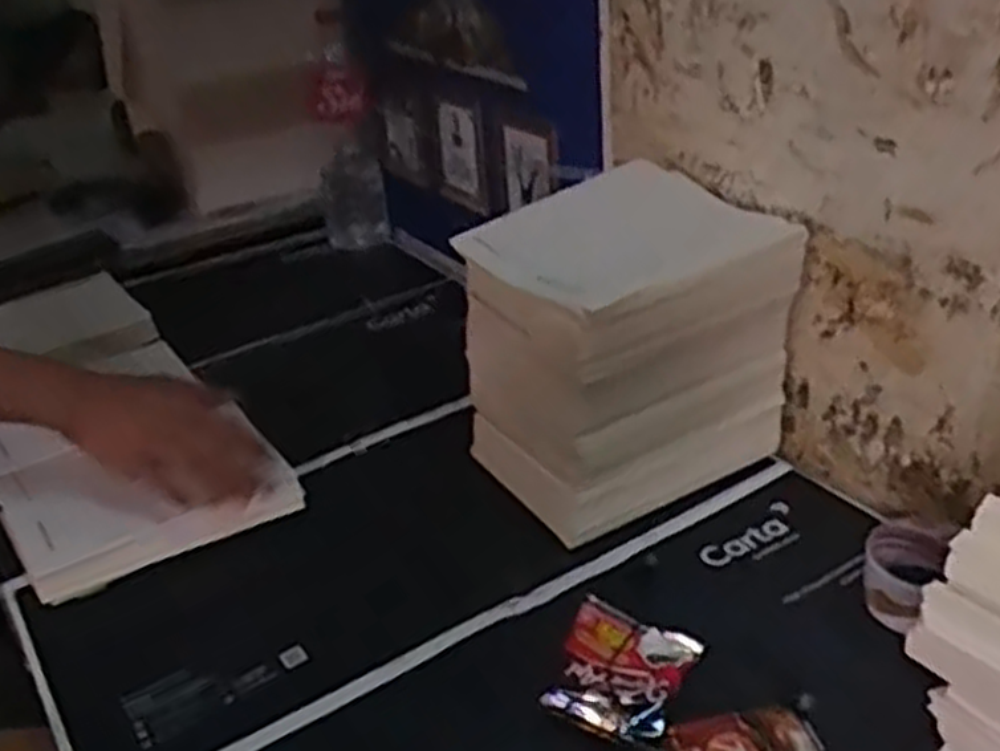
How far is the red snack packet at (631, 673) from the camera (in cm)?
70.4
